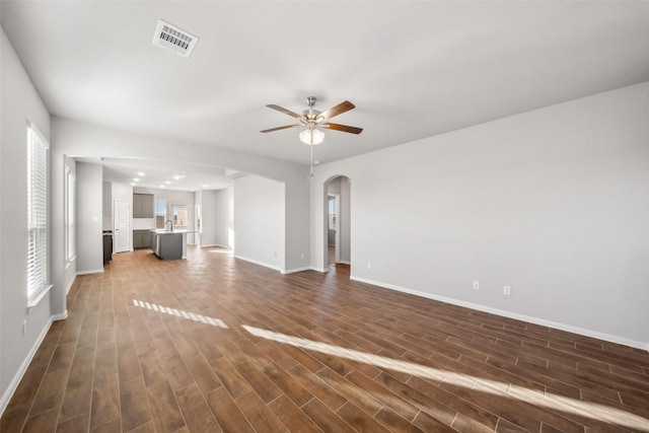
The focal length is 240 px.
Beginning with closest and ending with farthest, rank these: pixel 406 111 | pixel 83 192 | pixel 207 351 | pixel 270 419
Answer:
pixel 270 419 < pixel 207 351 < pixel 406 111 < pixel 83 192

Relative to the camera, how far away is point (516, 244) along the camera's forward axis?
10.8 ft

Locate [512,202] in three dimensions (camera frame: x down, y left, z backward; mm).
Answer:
(-198, -2618, -3322)

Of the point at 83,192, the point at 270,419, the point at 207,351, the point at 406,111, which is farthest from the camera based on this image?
the point at 83,192

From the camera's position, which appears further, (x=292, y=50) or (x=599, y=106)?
(x=599, y=106)

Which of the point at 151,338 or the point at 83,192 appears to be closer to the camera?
the point at 151,338

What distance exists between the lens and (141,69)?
2.22 metres

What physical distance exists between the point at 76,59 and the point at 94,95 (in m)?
0.74

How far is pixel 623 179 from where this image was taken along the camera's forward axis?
265cm

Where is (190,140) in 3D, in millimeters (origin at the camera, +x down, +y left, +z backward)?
(-1338, 2363, -4199)

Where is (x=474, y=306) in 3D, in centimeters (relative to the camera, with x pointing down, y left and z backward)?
(138, -229, -365)

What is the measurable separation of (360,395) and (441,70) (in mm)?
2937

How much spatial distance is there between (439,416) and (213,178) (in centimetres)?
841

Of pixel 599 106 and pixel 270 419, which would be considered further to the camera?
pixel 599 106

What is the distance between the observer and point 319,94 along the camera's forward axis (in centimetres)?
265

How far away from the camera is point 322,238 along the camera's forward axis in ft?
20.0

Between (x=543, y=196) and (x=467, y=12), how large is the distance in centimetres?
262

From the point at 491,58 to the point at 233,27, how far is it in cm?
216

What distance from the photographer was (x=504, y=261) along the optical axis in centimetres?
339

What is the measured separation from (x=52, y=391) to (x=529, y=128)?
5672mm

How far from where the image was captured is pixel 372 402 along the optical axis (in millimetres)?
1820

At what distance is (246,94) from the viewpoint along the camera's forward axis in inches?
105

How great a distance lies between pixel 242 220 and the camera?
7.81 metres
